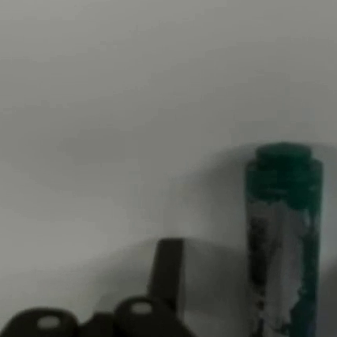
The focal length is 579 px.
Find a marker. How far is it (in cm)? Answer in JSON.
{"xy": [284, 267], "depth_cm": 14.8}
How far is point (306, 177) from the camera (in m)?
0.143
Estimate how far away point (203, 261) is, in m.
0.165
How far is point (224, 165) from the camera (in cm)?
15.7
